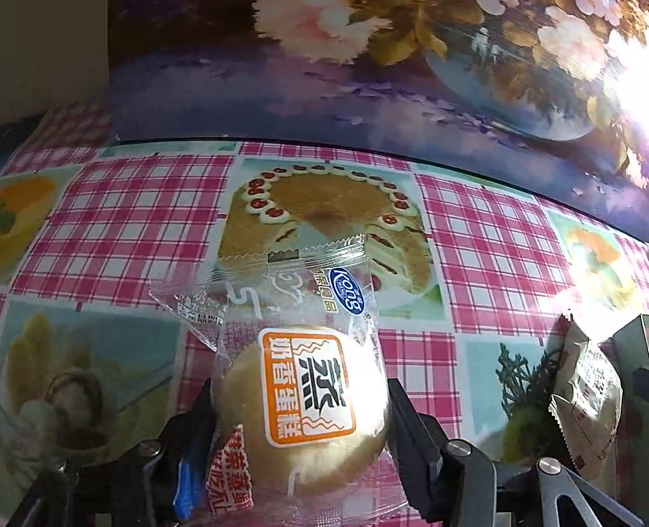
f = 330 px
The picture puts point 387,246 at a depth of 17.7cm.
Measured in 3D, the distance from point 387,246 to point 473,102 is 13.6cm.
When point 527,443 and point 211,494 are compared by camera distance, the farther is point 527,443.
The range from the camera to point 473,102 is 20.3cm.
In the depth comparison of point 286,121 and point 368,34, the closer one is point 368,34.
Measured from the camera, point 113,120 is 20.2cm away.
